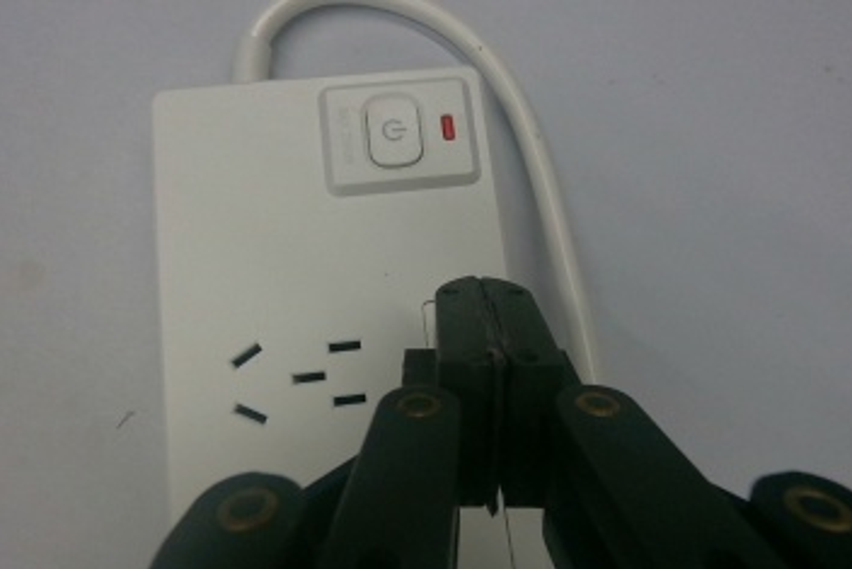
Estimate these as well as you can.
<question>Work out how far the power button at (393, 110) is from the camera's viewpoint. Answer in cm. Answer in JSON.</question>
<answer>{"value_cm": 13.2}</answer>
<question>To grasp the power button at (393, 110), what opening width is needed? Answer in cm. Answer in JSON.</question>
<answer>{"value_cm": 1.3}</answer>
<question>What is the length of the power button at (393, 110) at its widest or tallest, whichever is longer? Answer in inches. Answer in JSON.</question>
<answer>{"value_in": 0.7}</answer>
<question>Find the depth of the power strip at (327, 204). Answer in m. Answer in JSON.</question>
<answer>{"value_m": 0.130}</answer>
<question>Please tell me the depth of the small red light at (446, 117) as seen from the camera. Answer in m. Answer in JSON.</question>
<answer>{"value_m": 0.132}</answer>
